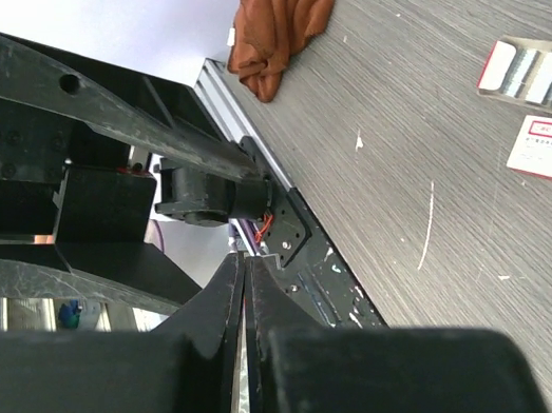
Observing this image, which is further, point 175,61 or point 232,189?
point 175,61

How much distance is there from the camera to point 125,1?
0.59 m

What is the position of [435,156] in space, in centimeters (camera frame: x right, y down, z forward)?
(13.9, -4.4, 37.2)

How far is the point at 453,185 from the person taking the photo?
1.170 feet

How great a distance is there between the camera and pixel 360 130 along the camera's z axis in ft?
1.45

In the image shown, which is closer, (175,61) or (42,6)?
(42,6)

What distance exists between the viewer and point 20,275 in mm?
172

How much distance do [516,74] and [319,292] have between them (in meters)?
0.28

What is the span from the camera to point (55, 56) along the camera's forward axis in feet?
0.54

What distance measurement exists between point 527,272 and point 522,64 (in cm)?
15.3

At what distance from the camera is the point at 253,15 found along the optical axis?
1.595ft

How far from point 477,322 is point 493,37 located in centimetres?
22.7

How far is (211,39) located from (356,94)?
358mm

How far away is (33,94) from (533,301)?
1.098 ft

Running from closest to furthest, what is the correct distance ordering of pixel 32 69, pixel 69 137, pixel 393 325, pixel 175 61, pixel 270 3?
pixel 32 69 < pixel 69 137 < pixel 393 325 < pixel 270 3 < pixel 175 61

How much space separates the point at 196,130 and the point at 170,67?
571mm

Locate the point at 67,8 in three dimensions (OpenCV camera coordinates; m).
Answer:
(-0.296, -0.280, 0.568)

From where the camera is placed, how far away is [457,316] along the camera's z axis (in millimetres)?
347

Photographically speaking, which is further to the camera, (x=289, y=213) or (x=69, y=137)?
(x=289, y=213)

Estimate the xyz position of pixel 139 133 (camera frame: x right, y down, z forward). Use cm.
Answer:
(-5.3, -2.8, 15.8)

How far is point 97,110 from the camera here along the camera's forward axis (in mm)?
157

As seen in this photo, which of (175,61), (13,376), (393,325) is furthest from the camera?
(175,61)

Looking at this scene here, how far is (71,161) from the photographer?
0.637ft
